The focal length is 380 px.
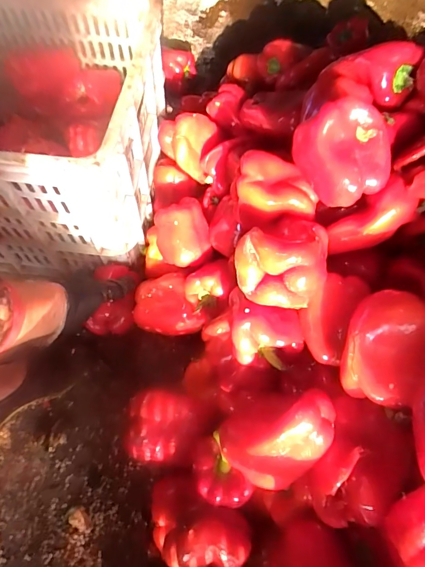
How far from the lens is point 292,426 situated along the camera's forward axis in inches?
13.64

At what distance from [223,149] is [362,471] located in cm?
44.6

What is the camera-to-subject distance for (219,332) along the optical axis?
1.551 feet

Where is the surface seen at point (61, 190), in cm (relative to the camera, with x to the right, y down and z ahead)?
(-17.5, -10.8, 44.2)

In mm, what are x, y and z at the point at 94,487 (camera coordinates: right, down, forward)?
(-159, 276, 516)

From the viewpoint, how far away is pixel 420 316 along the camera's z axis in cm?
33.8

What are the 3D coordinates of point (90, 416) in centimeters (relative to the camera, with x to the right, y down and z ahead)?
(-17.9, 19.4, 55.6)

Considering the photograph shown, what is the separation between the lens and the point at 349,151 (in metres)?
0.385

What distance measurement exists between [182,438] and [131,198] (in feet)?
1.051

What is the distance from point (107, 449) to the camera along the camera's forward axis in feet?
1.759

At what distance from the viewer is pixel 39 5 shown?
0.565 metres

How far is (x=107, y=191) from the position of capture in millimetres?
453

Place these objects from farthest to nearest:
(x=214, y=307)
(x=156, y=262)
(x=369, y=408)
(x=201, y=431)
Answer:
1. (x=156, y=262)
2. (x=214, y=307)
3. (x=201, y=431)
4. (x=369, y=408)

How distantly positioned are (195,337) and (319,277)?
282mm

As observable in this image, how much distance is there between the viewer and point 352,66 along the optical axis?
47.0 cm

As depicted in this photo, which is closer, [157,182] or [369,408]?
[369,408]

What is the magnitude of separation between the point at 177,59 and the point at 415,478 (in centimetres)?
82.0

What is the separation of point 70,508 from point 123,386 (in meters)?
0.167

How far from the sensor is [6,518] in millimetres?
502

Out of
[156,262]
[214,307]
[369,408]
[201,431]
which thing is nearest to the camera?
[369,408]

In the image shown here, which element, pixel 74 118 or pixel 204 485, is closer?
pixel 204 485

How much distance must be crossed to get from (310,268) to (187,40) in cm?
82.9

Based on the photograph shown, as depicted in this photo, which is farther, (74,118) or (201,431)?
(74,118)
